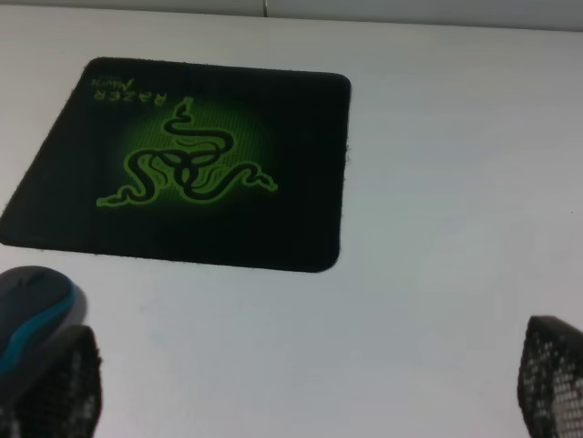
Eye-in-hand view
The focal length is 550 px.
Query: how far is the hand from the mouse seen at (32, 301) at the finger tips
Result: The fingertips are 31.5 cm from the mouse seen at (32, 301).
